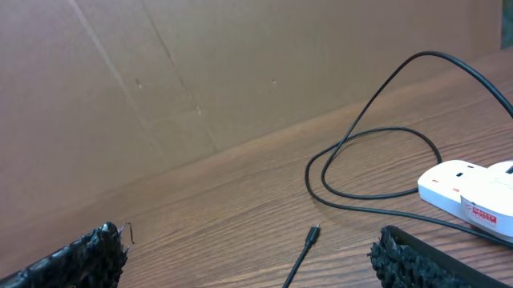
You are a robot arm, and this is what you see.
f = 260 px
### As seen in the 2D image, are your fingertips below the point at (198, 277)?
No.

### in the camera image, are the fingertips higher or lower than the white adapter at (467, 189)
Lower.

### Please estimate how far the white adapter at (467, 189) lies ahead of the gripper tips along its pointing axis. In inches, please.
5.4 inches.

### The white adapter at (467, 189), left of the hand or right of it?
Right.

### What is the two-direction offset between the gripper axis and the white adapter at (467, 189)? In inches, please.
Right by 8.0 inches, down by 2.8 inches.

